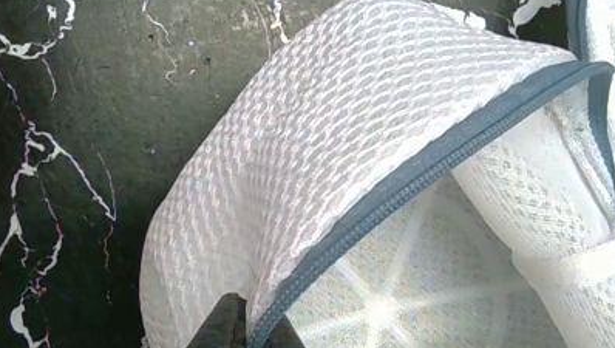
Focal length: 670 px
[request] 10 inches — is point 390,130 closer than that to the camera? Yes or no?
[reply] Yes
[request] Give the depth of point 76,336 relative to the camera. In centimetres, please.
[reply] About 22.1 centimetres from the camera.
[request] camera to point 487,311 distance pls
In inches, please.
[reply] Approximately 8.7 inches.
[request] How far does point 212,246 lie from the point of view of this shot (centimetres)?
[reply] The depth is 15.6 centimetres.
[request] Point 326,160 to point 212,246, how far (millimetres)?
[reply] It's about 39 millimetres.
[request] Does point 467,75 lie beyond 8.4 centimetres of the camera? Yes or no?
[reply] Yes
